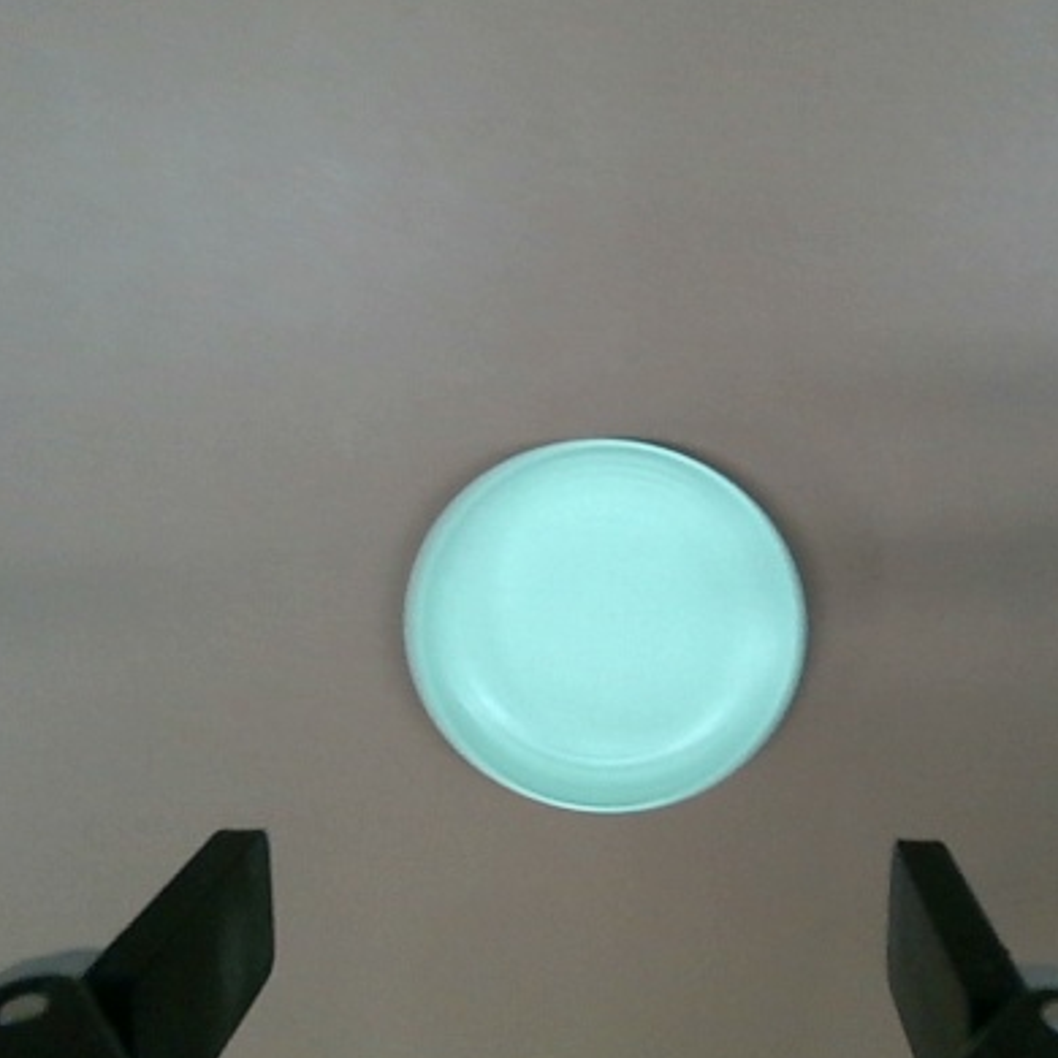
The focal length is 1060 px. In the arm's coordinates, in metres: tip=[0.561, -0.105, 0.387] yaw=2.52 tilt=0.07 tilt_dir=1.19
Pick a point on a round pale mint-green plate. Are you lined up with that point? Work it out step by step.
Round pale mint-green plate: at (606, 625)
Going straight down, the gripper lands at: (616, 497)
Gap right in the image ≈ -0.007 m
Gap up in the image ≈ -0.069 m
Image right, in the arm's axes = (cos(yaw), sin(yaw)) = (cos(2.52), sin(2.52)) = (-0.813, 0.582)
Image up, in the arm's axes = (-sin(yaw), cos(yaw)) = (-0.582, -0.813)
Move = gap right × image right + gap up × image up = -0.007 × (-0.813, 0.582) + (-0.069) × (-0.582, -0.813) = (0.046, 0.052) m
Target = tip + move = (0.561, -0.105) + (0.046, 0.052) = (0.607, -0.053) m
Length of the move = √(0.046² + 0.052²) = 0.069 m
Lined up (within 0.02 m)? 0.069 ≥ 0.02, so no
